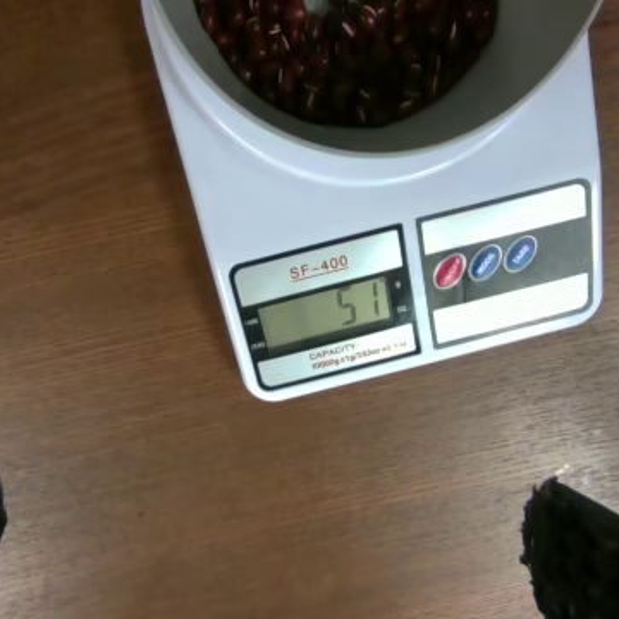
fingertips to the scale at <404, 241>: 14.3cm
